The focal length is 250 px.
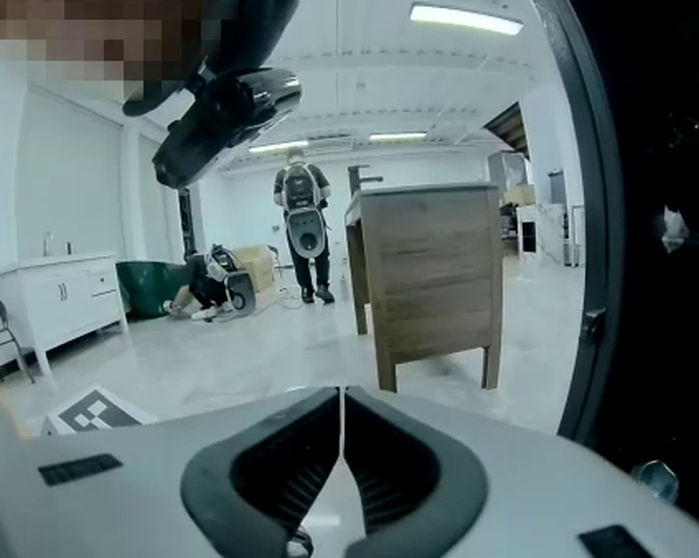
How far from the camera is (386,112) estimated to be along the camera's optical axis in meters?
4.00

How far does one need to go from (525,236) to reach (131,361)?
14.549ft

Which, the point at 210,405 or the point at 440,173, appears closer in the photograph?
the point at 210,405

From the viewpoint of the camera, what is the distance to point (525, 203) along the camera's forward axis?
3516 mm

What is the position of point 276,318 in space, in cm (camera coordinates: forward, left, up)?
(206.6, 62.5, -34.2)

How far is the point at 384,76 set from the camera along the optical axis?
289.6 cm

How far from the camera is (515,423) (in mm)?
631

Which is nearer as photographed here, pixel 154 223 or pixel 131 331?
pixel 131 331

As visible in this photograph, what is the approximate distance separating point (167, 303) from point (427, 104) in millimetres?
5025

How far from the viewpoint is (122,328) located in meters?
1.91

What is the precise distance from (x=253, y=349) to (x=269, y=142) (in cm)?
427.0

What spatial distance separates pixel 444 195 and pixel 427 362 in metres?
0.75

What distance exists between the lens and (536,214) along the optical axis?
2.72 meters

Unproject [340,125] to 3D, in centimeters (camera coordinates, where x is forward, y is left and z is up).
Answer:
(404.7, 16.3, 278.9)

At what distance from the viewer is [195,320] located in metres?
2.18

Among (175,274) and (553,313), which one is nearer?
(553,313)

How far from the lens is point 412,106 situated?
12.465ft
